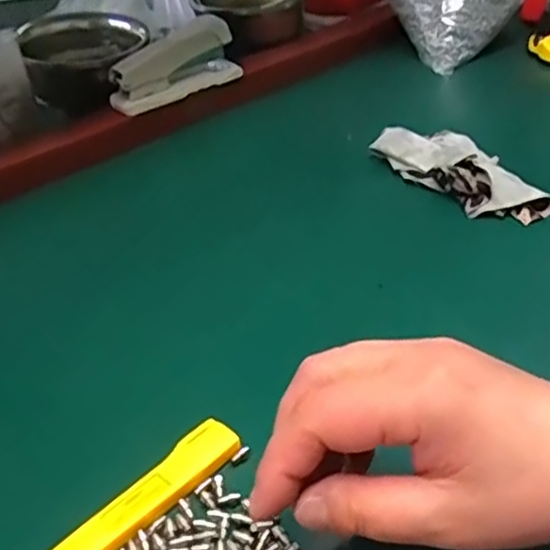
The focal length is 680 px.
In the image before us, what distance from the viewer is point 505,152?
0.709 meters

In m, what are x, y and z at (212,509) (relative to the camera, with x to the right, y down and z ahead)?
(-0.027, 0.101, 0.296)

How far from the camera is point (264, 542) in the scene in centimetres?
28.1

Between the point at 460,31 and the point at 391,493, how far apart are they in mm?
587

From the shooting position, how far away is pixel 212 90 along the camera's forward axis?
25.39 inches

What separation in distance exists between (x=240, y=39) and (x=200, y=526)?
22.21 inches

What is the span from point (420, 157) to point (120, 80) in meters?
0.263

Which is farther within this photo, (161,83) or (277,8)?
(277,8)

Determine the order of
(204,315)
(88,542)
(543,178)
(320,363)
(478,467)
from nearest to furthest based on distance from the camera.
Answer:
(478,467) < (320,363) < (88,542) < (204,315) < (543,178)

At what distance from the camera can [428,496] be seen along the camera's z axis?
223 mm

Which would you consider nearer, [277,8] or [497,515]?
[497,515]

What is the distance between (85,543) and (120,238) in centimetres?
35.5

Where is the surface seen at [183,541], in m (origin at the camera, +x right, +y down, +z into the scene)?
(-0.038, 0.111, 0.286)

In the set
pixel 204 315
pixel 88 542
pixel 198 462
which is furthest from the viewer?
pixel 204 315

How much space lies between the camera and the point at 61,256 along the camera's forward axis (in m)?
0.583

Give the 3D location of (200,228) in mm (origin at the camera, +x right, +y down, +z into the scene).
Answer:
(-67, -42, 624)

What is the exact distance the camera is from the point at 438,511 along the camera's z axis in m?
0.220

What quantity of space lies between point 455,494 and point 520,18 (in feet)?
2.348

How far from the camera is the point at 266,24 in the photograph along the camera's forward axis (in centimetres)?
73.8

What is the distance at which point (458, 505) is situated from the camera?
0.217 m

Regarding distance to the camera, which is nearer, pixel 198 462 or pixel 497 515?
pixel 497 515

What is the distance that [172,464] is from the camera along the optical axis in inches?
12.24

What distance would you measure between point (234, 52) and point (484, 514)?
0.605 metres
